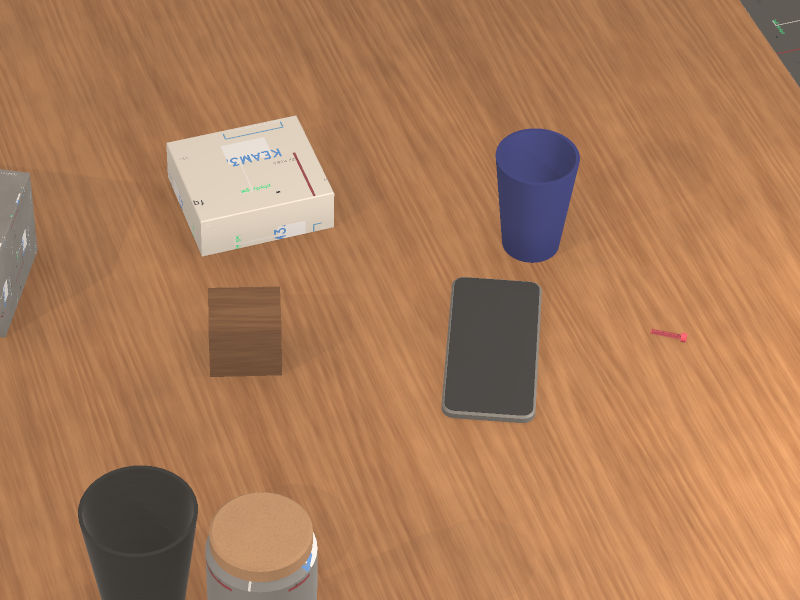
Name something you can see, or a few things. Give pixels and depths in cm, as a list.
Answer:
- block (245, 331): 209.0 cm
- cup (136, 527): 195.3 cm

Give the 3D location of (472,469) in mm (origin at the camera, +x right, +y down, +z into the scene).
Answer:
(56, 130, 2063)

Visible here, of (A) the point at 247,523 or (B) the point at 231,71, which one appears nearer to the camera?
(A) the point at 247,523

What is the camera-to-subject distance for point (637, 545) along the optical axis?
2014 mm

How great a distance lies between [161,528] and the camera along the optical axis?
1.951 m

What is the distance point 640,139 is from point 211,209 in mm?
394

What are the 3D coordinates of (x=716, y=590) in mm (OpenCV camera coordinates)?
(234, 215, 1985)

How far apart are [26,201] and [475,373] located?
38.7 centimetres

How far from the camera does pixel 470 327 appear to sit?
215.9 centimetres

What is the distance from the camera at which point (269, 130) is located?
227.3 cm

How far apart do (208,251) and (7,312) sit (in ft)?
0.588

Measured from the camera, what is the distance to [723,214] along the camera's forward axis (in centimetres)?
227.2

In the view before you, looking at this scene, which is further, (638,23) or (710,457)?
(638,23)

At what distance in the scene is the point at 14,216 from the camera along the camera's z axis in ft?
6.975

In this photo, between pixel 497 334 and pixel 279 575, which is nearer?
pixel 279 575

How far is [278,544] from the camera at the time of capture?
182.4 cm

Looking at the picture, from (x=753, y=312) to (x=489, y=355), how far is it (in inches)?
8.91

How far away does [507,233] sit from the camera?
2.212 meters
